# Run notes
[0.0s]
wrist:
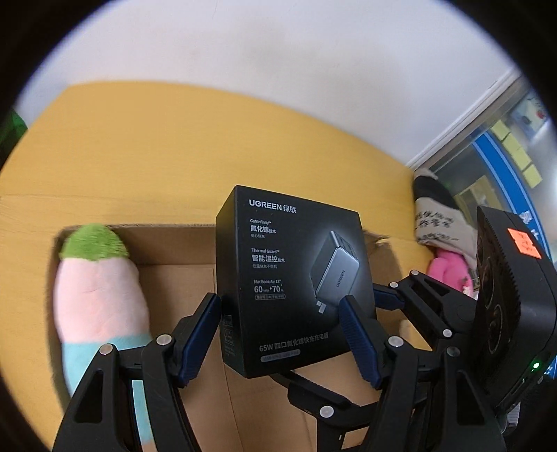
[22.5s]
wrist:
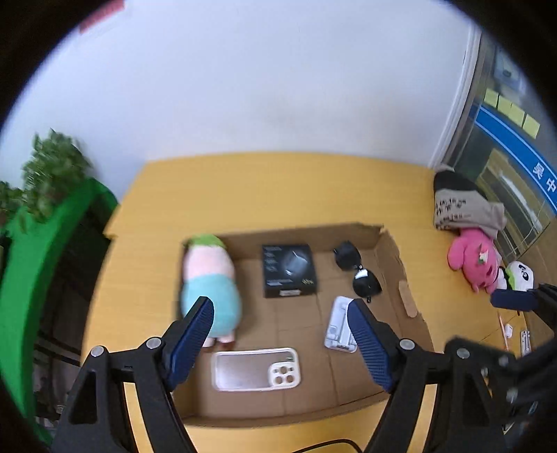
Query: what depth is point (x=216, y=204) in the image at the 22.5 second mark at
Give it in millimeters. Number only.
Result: 580
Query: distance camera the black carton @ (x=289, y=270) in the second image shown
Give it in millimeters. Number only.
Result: 403
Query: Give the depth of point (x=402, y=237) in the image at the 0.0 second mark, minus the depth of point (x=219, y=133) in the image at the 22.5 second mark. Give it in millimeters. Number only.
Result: -187
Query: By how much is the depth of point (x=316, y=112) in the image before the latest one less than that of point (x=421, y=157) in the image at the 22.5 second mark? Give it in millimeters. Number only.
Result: 238
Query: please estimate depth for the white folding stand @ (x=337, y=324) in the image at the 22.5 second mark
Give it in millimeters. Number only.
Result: 369
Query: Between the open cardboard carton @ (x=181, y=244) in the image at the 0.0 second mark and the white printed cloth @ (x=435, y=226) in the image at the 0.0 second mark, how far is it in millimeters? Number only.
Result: 617
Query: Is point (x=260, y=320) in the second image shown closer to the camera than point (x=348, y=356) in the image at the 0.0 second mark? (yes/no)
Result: no
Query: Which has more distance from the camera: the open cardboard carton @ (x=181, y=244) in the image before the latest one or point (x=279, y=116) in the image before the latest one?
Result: point (x=279, y=116) in the image before the latest one
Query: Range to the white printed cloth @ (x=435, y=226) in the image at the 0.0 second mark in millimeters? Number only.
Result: 492
